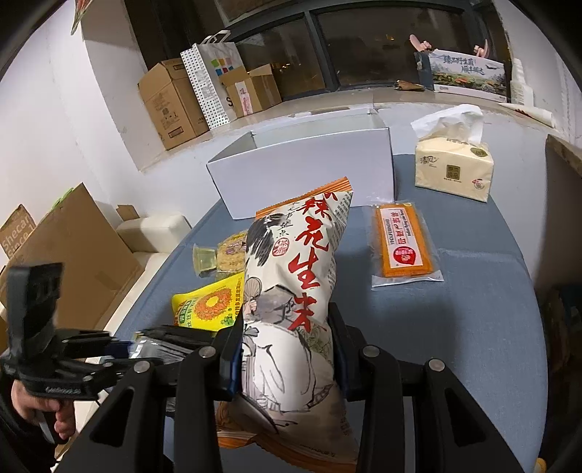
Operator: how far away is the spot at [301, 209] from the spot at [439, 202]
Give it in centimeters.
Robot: ~28.0 cm
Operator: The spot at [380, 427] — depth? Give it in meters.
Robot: ~0.040 m
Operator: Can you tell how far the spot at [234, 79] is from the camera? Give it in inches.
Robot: ~25.6 in
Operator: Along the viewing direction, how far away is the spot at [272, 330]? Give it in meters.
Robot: ~0.073 m
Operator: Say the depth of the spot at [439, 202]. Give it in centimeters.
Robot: ~27.5 cm
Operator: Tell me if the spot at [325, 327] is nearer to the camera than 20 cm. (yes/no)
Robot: yes
